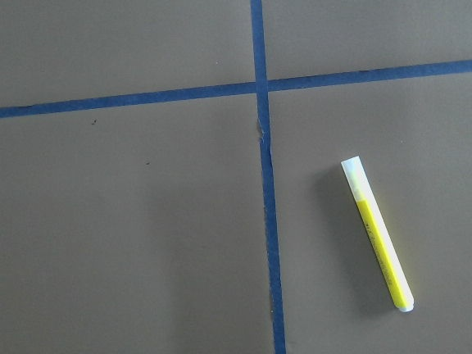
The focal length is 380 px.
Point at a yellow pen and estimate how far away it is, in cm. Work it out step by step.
Location: (356, 175)
Edges: (350, 159), (407, 311)
Span in the image = sqrt((407 - 350)^2 + (311 - 159)^2) = 162 px
Actual span ≈ 13.4 cm
Distance from the camera = focal length * actual span / span in the image = 380 * 13.4 / 162 = 31.4 cm
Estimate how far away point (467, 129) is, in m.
0.316
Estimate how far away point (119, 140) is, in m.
0.351
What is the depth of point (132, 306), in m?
0.349
